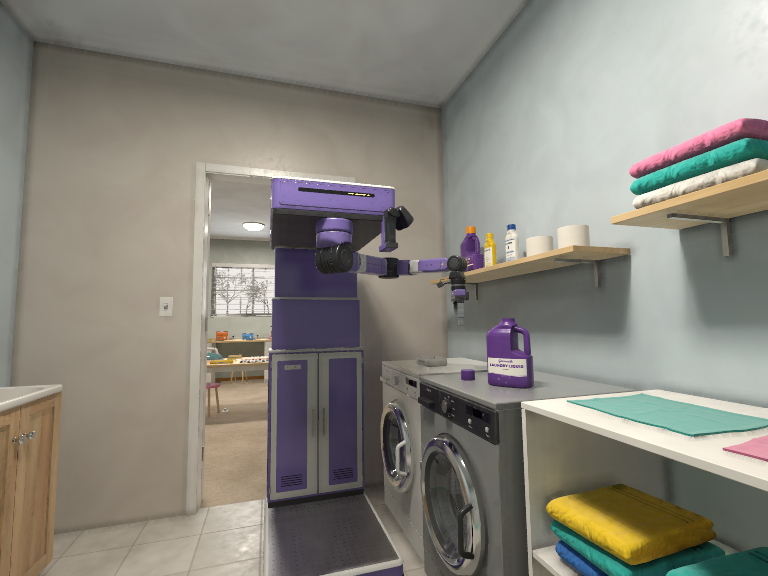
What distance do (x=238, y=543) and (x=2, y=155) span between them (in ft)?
7.529

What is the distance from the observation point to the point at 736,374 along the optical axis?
105.4 centimetres

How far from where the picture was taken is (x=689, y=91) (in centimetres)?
118.0

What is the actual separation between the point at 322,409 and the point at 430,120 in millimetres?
2215

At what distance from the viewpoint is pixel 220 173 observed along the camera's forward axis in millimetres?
2385

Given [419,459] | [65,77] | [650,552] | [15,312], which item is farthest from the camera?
[65,77]

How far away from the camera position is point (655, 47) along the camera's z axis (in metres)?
1.287

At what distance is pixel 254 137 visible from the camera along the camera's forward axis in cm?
246.6

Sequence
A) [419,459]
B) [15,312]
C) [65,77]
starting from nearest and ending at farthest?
[419,459] → [15,312] → [65,77]

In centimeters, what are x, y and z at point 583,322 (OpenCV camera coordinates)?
(83.1, 14.4, 156.7)

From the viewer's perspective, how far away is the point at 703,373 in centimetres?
113.4

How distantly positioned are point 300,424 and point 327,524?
463mm

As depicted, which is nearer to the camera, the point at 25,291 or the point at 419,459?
the point at 419,459

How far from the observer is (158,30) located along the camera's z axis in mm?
2085

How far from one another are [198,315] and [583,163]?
2.183 meters

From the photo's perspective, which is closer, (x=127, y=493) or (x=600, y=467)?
(x=600, y=467)

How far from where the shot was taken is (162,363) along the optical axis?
7.218 feet

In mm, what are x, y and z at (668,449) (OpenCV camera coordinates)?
(523, 297, 692)

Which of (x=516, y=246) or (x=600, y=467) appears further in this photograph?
(x=516, y=246)

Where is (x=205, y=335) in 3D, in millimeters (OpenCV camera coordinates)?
(-1138, 303, 2399)

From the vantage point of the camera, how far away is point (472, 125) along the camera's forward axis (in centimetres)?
244.6

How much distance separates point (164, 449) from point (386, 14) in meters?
2.708

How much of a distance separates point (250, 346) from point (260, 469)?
188.22 inches
